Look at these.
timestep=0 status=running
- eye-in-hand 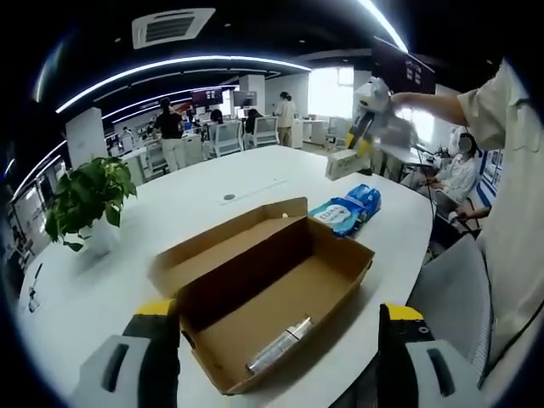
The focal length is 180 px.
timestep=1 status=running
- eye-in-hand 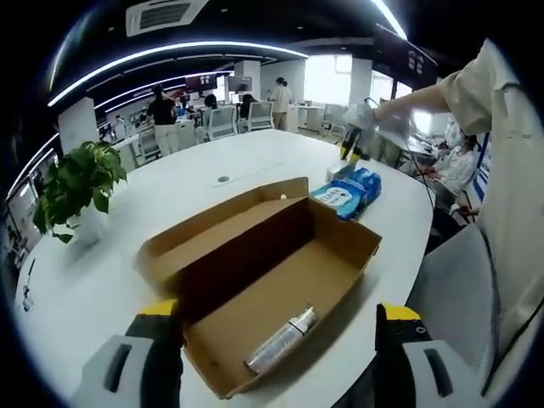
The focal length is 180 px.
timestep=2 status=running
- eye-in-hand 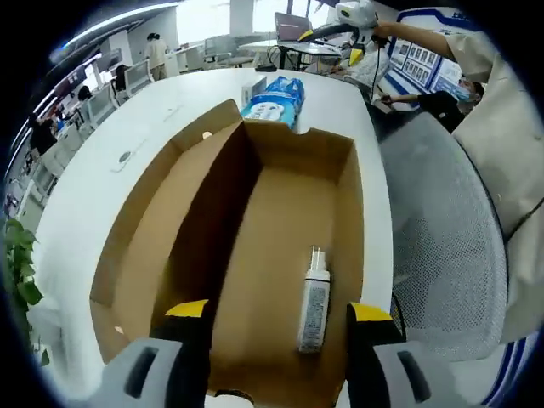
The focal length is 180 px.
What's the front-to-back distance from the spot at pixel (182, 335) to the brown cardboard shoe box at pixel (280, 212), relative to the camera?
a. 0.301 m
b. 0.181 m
b
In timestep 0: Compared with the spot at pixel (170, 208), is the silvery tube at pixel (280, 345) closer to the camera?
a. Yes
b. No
a
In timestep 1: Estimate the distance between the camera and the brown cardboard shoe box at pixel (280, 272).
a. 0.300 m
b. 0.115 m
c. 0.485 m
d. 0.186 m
a
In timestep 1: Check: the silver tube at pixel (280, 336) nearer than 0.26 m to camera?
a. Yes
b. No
a
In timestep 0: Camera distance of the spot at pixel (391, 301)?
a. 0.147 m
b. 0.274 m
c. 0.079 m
b
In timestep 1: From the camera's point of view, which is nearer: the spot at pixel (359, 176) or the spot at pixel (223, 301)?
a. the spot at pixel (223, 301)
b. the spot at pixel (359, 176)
a
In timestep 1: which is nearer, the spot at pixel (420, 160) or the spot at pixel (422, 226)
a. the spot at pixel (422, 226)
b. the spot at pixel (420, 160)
a
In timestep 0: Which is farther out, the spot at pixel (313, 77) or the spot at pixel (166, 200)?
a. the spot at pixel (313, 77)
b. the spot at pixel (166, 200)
a
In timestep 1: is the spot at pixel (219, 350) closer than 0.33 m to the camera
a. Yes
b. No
a
